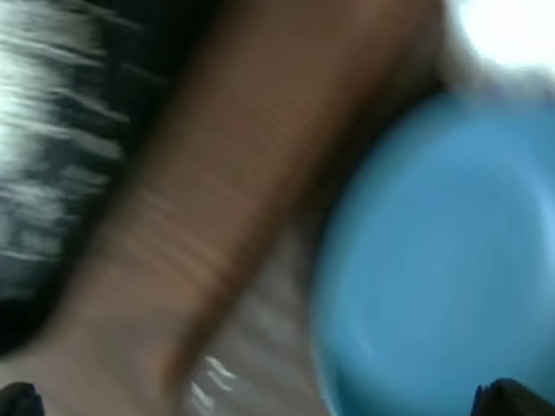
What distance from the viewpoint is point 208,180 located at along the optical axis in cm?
28.3

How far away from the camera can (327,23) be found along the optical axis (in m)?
0.30

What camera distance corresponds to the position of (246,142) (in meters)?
0.29

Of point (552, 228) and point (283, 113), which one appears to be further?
point (552, 228)

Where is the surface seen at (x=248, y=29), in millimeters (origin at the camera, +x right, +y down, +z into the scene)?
(-13, -81, 279)

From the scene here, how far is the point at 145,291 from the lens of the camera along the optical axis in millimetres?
279

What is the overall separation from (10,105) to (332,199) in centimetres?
15.6

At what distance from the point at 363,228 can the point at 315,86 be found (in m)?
0.08

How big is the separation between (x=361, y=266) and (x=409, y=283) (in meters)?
0.03

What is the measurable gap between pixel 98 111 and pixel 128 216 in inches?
1.86

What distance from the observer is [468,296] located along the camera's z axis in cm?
36.0

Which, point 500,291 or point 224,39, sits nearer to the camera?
point 224,39

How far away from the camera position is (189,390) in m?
0.30

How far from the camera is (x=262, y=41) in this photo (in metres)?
0.28

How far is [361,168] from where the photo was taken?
0.32 metres

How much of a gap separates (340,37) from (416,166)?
3.15 inches

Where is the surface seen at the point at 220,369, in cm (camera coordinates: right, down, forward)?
(-2.8, 7.8, 30.1)

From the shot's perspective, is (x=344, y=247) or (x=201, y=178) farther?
(x=344, y=247)

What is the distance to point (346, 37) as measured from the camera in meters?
0.30

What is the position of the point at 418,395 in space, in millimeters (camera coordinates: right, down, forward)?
(79, 105, 353)

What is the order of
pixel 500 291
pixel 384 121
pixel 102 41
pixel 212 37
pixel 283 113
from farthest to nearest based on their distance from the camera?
pixel 500 291 → pixel 384 121 → pixel 283 113 → pixel 212 37 → pixel 102 41

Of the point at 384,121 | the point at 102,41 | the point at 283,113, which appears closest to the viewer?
the point at 102,41

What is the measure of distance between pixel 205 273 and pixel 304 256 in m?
0.05
